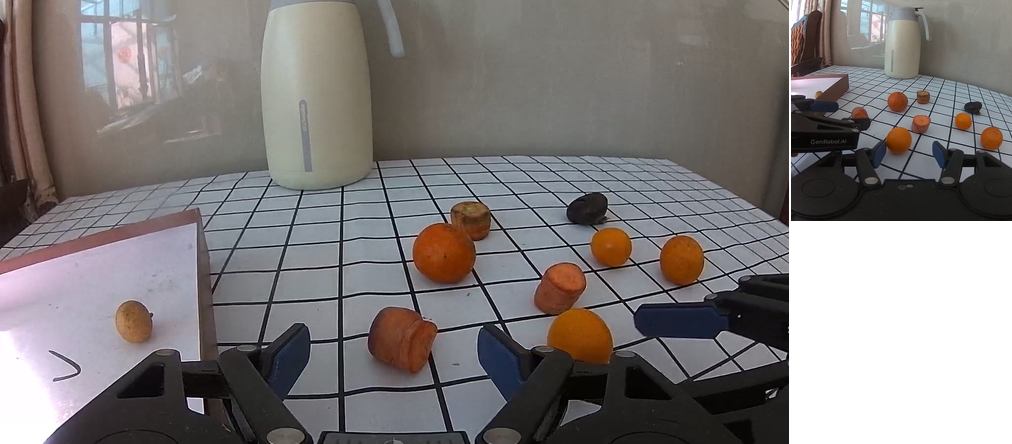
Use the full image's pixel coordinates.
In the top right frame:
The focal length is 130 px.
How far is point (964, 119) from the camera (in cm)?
21.5
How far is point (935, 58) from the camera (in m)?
0.498
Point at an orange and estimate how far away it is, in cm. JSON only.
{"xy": [898, 140], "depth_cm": 13.7}
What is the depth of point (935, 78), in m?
0.486
